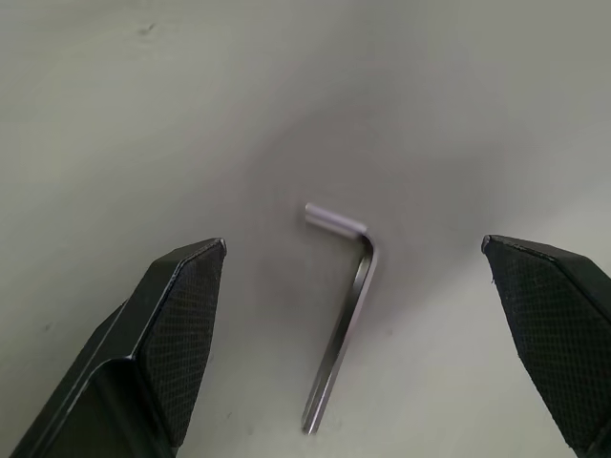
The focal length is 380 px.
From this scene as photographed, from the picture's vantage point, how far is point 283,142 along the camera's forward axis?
0.119 metres

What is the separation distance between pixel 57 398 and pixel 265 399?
0.074 metres

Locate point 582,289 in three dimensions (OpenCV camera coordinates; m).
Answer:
(0.049, 0.011, 0.066)

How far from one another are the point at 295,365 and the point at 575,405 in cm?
7.3

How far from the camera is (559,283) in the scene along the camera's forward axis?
70mm

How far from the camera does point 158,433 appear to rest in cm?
6.5

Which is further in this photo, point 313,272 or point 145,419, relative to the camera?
point 313,272

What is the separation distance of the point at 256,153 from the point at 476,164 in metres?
0.073

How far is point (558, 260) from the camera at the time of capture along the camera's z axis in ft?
0.238

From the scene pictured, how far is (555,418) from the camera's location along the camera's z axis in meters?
0.072

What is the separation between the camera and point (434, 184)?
4.90 inches

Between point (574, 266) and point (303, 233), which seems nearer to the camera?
point (574, 266)

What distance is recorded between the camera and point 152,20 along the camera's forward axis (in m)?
0.115

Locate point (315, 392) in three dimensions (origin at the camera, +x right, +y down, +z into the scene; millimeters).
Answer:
(5, 52, 120)

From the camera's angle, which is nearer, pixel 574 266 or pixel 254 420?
pixel 574 266

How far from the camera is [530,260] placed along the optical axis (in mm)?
80

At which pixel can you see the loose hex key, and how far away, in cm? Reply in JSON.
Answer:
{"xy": [342, 320], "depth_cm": 12.1}
